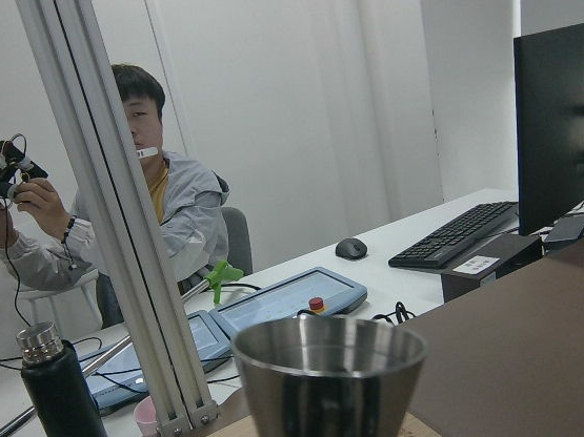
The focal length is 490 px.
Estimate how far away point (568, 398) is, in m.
0.482
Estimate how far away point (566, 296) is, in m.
0.667
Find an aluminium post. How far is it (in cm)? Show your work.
Pixel: (114, 220)
Edges: (90, 220), (150, 201)
Span in pixels = sqrt((150 - 90)^2 + (220 - 201)^2) = 63 px
Actual span ≈ 6.0 cm
Distance = focal length * actual span / span in pixels = 490 * 6.0 / 63 = 46.7 cm
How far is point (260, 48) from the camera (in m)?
2.490
